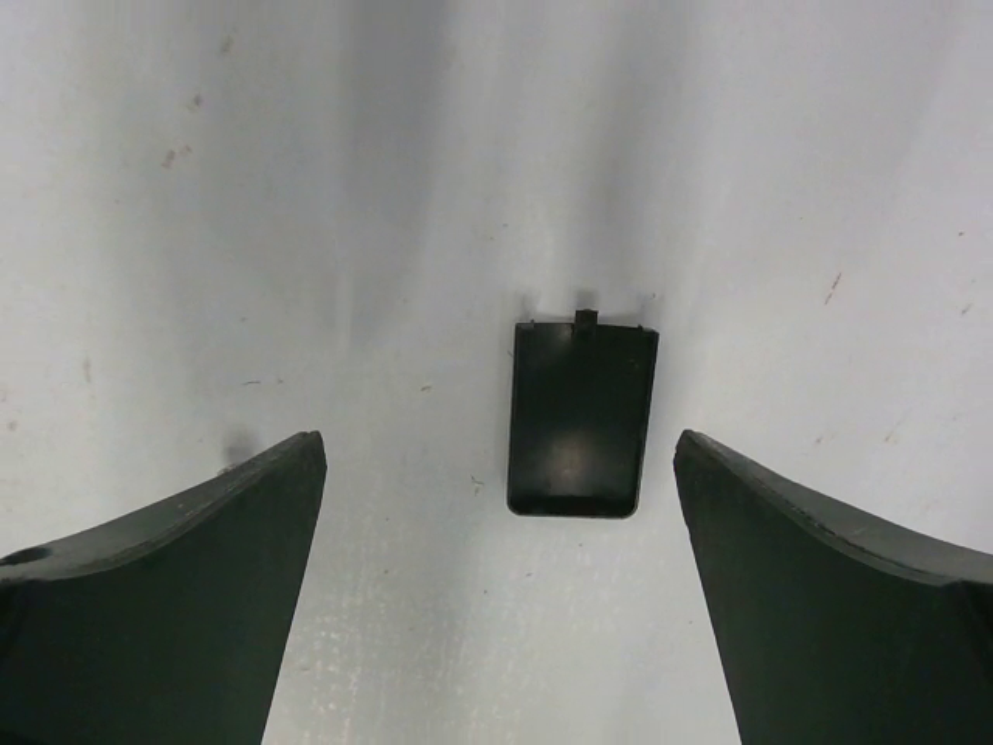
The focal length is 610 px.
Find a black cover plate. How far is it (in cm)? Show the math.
Location: (582, 416)
Edges: (576, 516), (588, 309)
Size in pixels = sqrt((588 - 576)^2 + (516 - 309)^2) = 207 px
Physical size ≈ 6.3 cm
Distance from the camera = focal length * physical size / size in pixels = 610 * 6.3 / 207 = 18.6 cm
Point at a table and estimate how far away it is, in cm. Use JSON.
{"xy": [233, 187], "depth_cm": 15.4}
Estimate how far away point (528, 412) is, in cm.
17.3
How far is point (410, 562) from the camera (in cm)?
18.8
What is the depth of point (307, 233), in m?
0.158
